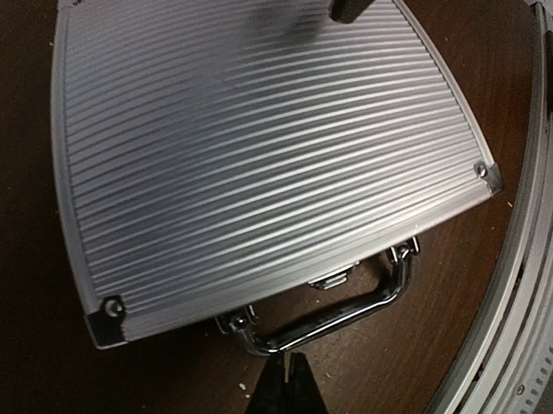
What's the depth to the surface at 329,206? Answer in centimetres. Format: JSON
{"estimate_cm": 10.7}
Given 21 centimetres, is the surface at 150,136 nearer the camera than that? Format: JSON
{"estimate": true}
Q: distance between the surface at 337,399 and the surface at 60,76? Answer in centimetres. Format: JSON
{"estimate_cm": 23.8}
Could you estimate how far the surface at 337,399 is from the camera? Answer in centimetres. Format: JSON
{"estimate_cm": 15.5}
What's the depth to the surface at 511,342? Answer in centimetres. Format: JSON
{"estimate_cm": 17.4}
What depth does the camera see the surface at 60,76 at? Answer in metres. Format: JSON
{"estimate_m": 0.102}
